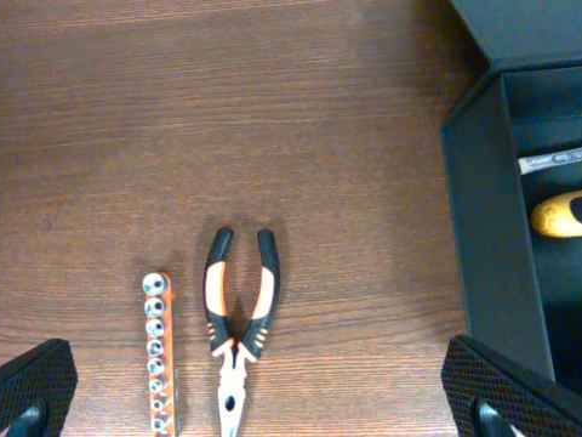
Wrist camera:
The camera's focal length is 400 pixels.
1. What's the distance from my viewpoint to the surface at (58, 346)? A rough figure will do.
0.09 m
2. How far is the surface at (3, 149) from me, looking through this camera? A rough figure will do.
0.31 m
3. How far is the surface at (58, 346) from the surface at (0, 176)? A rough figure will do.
0.30 m
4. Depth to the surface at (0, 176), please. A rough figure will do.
0.31 m
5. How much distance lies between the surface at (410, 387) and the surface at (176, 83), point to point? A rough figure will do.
0.29 m
